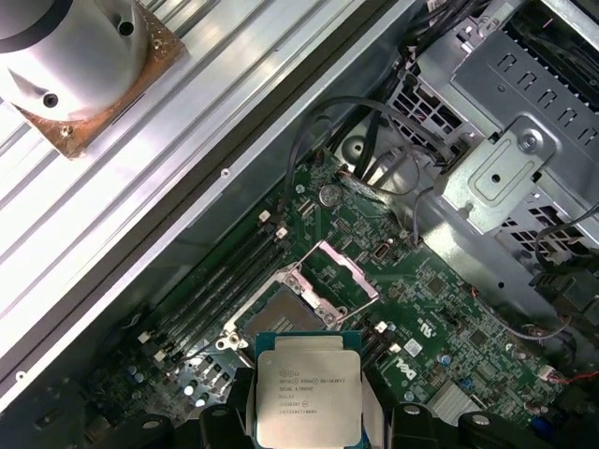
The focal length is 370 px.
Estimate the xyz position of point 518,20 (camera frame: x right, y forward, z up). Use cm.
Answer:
(15.2, 25.5, 14.6)

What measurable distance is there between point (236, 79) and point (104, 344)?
0.268 metres

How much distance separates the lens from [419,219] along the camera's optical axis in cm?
34.7

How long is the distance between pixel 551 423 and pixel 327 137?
0.310 m

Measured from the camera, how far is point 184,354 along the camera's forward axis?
319 millimetres

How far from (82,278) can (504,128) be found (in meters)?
0.277

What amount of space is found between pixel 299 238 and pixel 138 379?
0.596ft

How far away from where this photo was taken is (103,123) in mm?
351

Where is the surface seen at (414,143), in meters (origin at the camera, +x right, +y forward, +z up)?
(0.106, 0.344, 0.080)

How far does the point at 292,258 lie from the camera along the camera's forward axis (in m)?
0.329

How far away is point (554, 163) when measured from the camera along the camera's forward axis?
0.254 metres

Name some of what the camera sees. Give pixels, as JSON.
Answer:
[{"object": "cpu cover", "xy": [348, 267]}]

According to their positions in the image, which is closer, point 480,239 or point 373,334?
point 373,334

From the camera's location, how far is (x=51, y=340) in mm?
175

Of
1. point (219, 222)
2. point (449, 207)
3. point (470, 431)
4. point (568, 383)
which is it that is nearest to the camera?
point (470, 431)

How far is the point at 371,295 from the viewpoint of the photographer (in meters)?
0.277

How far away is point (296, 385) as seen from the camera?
145 mm
